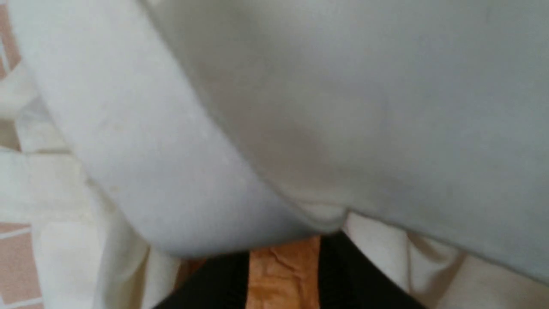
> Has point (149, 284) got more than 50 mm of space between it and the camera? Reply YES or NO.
YES.
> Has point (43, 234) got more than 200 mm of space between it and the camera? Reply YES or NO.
NO.
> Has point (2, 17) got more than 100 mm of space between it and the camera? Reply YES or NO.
YES.
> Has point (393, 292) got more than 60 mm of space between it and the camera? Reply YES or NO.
YES.
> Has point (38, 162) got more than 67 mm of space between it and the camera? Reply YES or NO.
YES.
